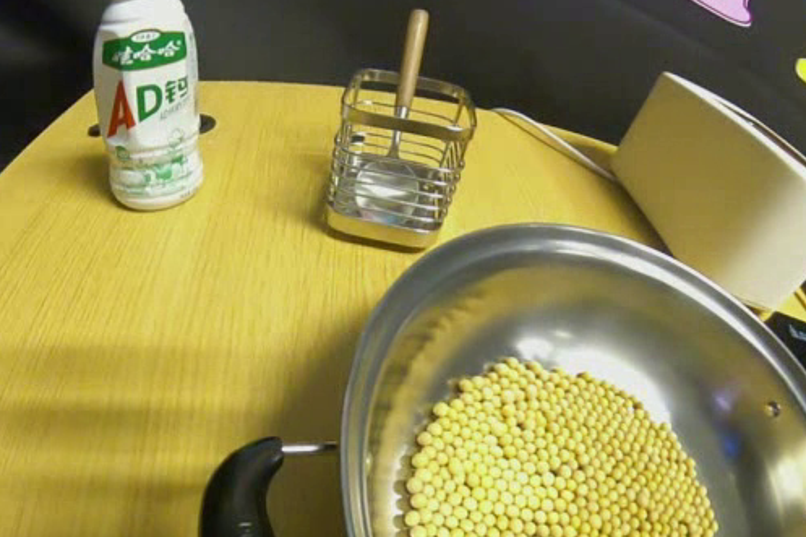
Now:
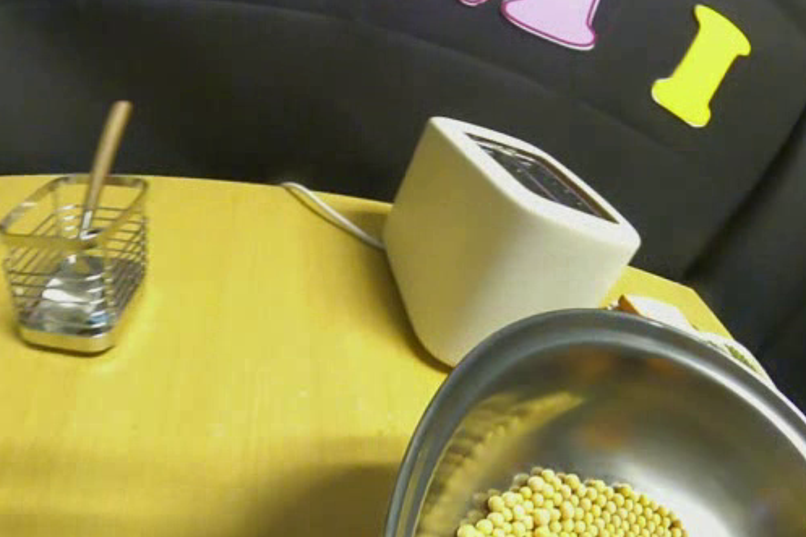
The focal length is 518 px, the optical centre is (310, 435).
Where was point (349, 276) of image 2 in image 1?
[602, 204]
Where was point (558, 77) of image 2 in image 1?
[723, 45]
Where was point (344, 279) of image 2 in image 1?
[600, 207]
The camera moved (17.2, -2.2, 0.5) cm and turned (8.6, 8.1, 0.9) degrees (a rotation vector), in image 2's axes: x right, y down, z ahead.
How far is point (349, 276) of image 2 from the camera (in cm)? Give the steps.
In image 1: (602, 204)
Lens distortion: too large to triangulate
Estimated depth ≈ 45.6 cm
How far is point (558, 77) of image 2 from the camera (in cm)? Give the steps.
In image 1: (723, 45)
Lens distortion: too large to triangulate
Estimated depth ≈ 47.9 cm
